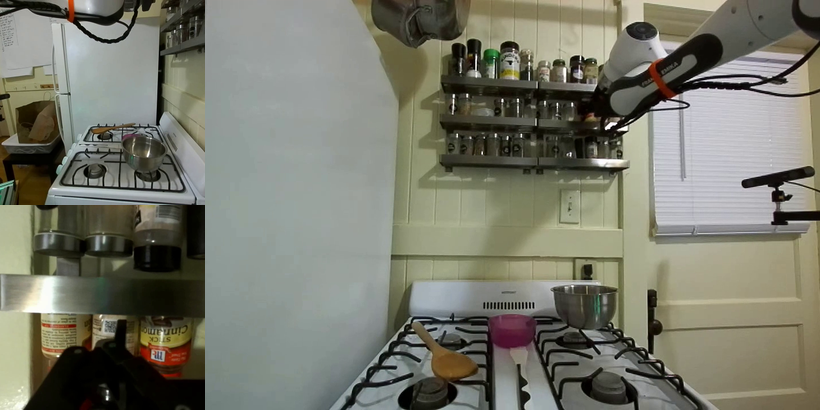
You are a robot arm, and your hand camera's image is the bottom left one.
The printed code located at [130, 330] is how far from the camera? Answer in a sentence.

Seen from the camera, the printed code located at [130, 330] lies at a depth of 6.8 in.

which is nearer, the dark metal shelf located at [145, 295] or the point at [146, 320]
Answer in a sentence.

Of the point at [146, 320] and the dark metal shelf located at [145, 295], the one nearer the lens is the dark metal shelf located at [145, 295].

Distance between the dark metal shelf located at [145, 295] and the point at [181, 270] please
Answer in a sentence.

Measured in 3D, the distance from the dark metal shelf located at [145, 295] to the point at [181, 270] is 3.4 in.

